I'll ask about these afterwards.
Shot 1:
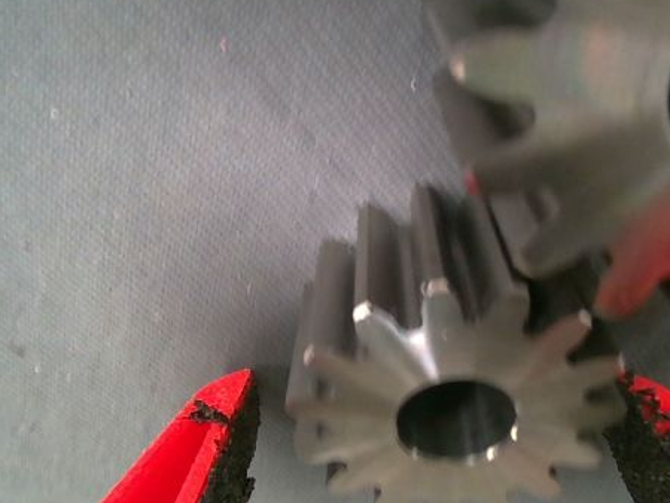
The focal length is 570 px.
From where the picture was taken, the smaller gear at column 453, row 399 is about 3 inches away.
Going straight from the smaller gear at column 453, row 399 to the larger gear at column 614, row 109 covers 2 inches.
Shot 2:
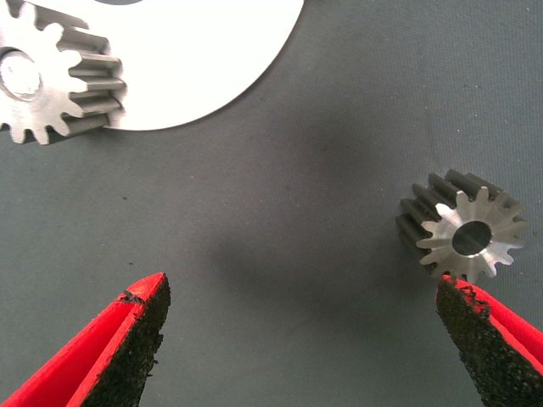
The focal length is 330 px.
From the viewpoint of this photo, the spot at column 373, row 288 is 6 inches away.
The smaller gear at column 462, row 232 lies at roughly 5 inches from the camera.
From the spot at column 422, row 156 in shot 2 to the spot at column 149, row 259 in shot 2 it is 5 inches.
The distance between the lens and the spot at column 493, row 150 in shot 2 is 6 inches.
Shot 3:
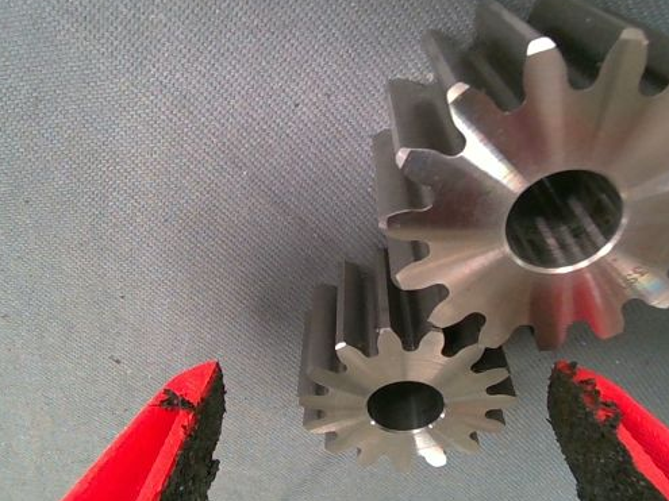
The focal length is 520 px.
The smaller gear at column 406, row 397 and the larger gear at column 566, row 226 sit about 2 inches from each other.
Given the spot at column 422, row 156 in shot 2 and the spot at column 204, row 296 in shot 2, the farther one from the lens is the spot at column 204, row 296 in shot 2.
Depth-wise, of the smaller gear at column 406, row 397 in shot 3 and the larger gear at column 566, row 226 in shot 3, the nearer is the larger gear.
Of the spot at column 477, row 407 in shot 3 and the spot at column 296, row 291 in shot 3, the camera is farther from the spot at column 296, row 291 in shot 3.
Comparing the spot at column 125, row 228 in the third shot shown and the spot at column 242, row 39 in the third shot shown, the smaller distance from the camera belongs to the spot at column 242, row 39 in the third shot shown.
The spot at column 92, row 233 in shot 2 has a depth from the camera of 6 inches.
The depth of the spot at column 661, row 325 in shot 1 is 4 inches.
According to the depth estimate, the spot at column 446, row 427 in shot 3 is 4 inches from the camera.
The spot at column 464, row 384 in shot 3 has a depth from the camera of 4 inches.
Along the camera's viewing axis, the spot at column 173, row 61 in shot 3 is 4 inches out.
